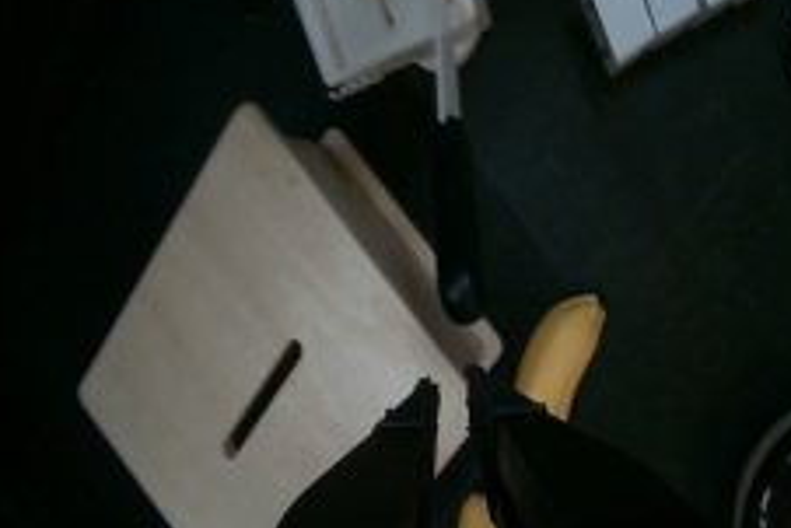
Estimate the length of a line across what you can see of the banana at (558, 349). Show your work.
Real span ≈ 3.2 cm
Edge pixels: (533, 339), (588, 361)
Span in the image = √((588 - 533)² + (361 - 339)²) = 59 px
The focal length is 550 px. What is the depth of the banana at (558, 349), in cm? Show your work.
Depth = focal length × real span / span in the image = 550 × 3.2 / 59 = 29.8 cm
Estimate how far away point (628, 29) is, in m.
0.276
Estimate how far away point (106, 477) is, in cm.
41.7
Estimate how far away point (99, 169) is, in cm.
38.8
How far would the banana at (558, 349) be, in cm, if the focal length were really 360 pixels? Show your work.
Depth = focal length × real span / span in the image = 360 × 3.2 / 59 = 19.5 cm
